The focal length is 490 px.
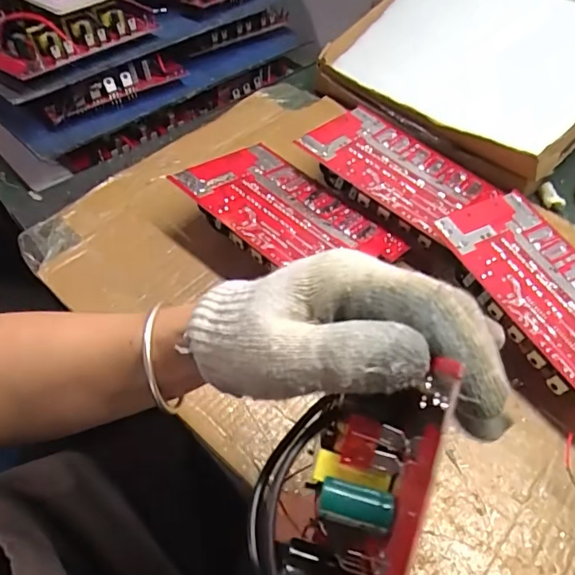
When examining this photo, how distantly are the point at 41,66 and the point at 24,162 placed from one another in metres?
0.15

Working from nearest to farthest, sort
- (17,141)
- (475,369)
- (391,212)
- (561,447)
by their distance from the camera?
(475,369) < (561,447) < (391,212) < (17,141)

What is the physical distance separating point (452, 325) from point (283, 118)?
0.49 meters

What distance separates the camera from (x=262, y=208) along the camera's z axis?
452 millimetres

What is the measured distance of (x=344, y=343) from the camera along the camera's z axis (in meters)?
0.18

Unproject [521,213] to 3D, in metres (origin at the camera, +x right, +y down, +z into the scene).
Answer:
(0.216, -0.069, 0.457)

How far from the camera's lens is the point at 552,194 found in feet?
1.69

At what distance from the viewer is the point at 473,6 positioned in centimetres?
71.3

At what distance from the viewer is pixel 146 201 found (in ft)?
1.70

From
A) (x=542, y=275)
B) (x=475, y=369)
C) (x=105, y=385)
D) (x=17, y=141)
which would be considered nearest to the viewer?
(x=475, y=369)

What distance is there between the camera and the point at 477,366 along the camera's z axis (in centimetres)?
17.2

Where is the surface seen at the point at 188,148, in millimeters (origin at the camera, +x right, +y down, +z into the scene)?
(-116, -163, 581)

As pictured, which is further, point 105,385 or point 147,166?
point 147,166

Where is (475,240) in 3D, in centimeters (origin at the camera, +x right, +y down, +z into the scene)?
(15.9, -4.0, 41.8)

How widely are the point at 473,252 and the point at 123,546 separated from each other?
398mm

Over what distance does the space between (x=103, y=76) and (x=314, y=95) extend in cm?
26.7

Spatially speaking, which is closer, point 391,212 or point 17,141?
point 391,212

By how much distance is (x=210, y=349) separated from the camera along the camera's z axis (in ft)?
0.76

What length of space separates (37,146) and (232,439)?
507mm

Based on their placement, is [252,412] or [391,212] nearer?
[252,412]

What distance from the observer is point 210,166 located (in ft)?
1.56

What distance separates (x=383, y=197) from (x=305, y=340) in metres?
0.30

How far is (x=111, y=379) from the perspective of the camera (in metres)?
0.27
